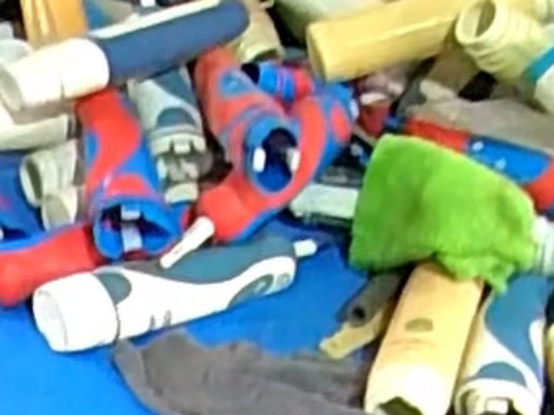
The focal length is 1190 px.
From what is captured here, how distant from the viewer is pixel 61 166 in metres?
0.599

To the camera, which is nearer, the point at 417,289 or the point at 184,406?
the point at 184,406

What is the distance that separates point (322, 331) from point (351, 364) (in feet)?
0.072

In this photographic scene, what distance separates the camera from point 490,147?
0.611 metres

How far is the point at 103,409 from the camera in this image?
0.476 meters

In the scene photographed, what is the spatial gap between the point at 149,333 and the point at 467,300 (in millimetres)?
144

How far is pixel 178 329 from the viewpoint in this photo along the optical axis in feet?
1.728

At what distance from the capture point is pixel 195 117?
0.607 m

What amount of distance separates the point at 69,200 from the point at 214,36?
0.115m

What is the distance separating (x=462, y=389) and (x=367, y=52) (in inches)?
8.74

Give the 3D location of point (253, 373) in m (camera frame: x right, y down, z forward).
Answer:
(-0.010, 0.071, 0.506)

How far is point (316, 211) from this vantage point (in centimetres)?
61.4

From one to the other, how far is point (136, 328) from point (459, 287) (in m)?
0.147

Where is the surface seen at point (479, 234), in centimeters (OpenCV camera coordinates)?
(8.9, 1.2, 53.6)

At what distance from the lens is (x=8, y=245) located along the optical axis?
544mm

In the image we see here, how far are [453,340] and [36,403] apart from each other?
178mm

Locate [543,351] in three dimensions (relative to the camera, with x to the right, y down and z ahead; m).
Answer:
(0.117, 0.064, 0.538)

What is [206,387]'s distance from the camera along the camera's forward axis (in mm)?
498

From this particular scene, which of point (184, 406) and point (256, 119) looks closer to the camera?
point (184, 406)

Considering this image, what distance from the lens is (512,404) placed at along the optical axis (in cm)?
48.7

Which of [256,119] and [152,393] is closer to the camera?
[152,393]
